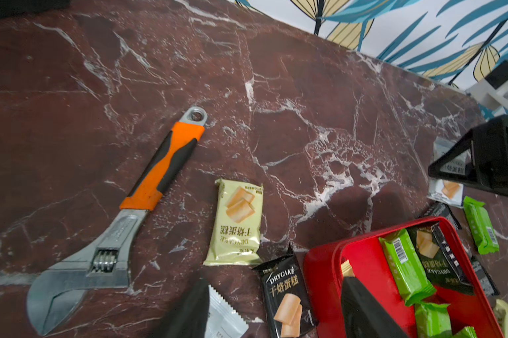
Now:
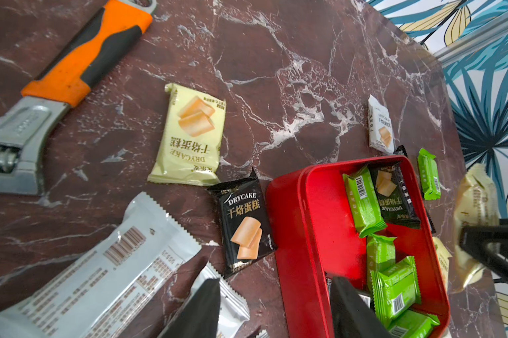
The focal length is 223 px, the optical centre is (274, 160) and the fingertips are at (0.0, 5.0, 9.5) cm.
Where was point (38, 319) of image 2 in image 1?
out of view
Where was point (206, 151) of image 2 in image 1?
[249, 233]
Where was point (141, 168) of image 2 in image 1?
[198, 253]
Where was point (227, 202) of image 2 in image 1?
[268, 281]
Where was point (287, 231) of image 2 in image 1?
[326, 306]
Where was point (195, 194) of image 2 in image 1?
[240, 273]
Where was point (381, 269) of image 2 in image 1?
out of view
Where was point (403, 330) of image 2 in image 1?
out of view
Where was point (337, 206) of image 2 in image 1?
[377, 271]
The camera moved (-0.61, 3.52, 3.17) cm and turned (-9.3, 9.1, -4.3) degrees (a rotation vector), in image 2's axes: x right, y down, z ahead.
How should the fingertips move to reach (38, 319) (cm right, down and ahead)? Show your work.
In image 1: out of view, so can't triangulate
Depth ≈ 11.4 cm
Right of the camera ≈ -12.1 cm
Down from the camera ≈ 7.6 cm
Offset = (right, down, depth) - fingertips = (-12.1, 7.6, 11.4) - (0.0, 5.0, 9.5) = (-12.1, 2.6, 1.9) cm
Is that point where the fingertips would close? no
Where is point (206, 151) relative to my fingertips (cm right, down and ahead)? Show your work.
In image 1: (249, 233)
Lens distortion: small, but non-square pixels can throw off triangulation
Depth ≈ 18.4 cm
Right of the camera = (x - centre x) × depth / focal length = (206 - 274) × 18.4 / 223 = -5.6 cm
Down from the camera = (y - centre y) × depth / focal length = (151 - 160) × 18.4 / 223 = -0.7 cm
Offset = (right, down, depth) - fingertips = (-5.6, -0.7, 18.4) - (0.0, 5.0, 9.5) = (-5.6, -5.7, 8.9) cm
Is that point where the fingertips would close? no
